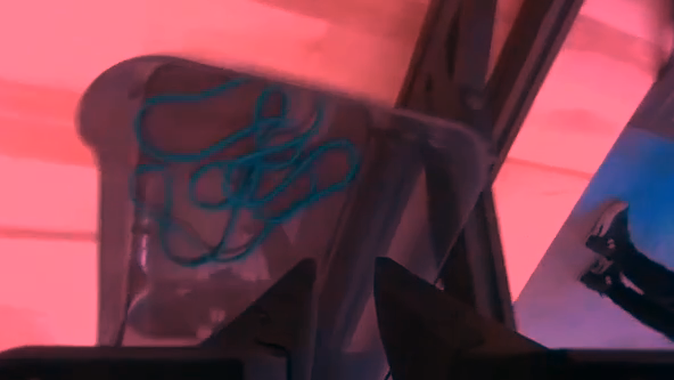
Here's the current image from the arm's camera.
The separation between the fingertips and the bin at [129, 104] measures 5.2 in.
